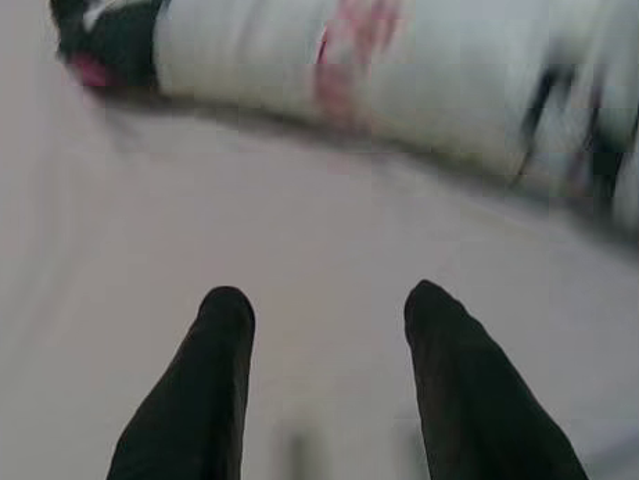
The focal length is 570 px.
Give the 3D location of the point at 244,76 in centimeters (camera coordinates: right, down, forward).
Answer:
(-4.5, -9.9, 33.8)

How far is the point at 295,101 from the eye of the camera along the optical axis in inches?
12.94

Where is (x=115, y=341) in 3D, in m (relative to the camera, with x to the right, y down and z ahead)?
(-0.094, 0.047, 0.257)

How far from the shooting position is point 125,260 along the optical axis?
0.29 m

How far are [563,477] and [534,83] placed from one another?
225mm

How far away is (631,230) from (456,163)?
8.4cm

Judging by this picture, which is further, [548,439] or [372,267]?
[372,267]

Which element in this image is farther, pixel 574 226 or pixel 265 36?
pixel 265 36

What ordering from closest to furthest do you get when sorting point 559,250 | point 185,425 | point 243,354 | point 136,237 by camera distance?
1. point 185,425
2. point 243,354
3. point 559,250
4. point 136,237

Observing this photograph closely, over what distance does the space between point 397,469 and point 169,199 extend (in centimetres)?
18.3

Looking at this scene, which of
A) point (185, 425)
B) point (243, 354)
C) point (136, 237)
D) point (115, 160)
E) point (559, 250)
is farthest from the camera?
point (115, 160)

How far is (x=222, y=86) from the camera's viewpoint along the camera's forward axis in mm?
350

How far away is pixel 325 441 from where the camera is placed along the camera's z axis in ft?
0.71

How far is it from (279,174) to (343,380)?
125 millimetres

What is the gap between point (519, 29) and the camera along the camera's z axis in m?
0.26

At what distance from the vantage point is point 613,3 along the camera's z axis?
23.9cm

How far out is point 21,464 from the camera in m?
0.23

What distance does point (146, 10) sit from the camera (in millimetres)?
332

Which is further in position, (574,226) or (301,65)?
(301,65)

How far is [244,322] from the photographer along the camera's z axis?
0.10 meters

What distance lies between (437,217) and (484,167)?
3.9 centimetres

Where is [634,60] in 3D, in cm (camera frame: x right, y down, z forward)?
(13.1, -7.5, 24.0)

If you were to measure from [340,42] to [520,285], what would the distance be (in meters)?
0.15
